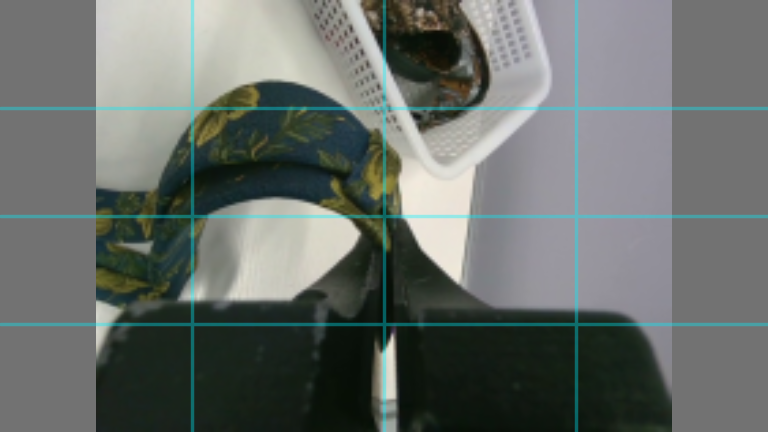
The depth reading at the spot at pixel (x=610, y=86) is forty-nine centimetres.
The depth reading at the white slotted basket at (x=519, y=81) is forty-eight centimetres.
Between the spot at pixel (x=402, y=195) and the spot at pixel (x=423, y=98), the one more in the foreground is the spot at pixel (x=423, y=98).
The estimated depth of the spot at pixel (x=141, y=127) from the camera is twenty-nine centimetres.
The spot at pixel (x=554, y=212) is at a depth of fifty centimetres.
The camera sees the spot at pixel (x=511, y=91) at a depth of forty-nine centimetres.
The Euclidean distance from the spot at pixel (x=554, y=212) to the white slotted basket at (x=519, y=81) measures nineteen centimetres.
